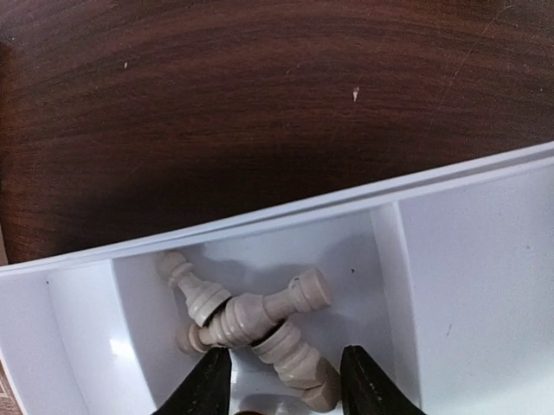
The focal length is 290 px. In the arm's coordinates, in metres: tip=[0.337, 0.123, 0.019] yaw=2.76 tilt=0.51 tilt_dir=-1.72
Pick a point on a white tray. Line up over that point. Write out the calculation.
White tray: pixel (435, 258)
Spot straight below the gripper: (286, 362)
Error right in the image ≈ 0.054 m
Error up in the image ≈ 0.035 m
Image right, in the arm's axes = (cos(yaw), sin(yaw)) = (cos(2.76), sin(2.76)) = (-0.928, 0.372)
Image up, in the arm's axes = (-sin(yaw), cos(yaw)) = (-0.372, -0.928)
Move = error right × image right + error up × image up = 0.054 × (-0.928, 0.372) + 0.035 × (-0.372, -0.928) = (-0.063, -0.012) m
New position = tip + move = (0.337, 0.123) + (-0.063, -0.012) = (0.274, 0.111) m
Length of the move = √((-0.063)² + (-0.012)²) = 0.064 m
Lined up before moving (within 0.02 m)? 0.064 ≥ 0.02, so no
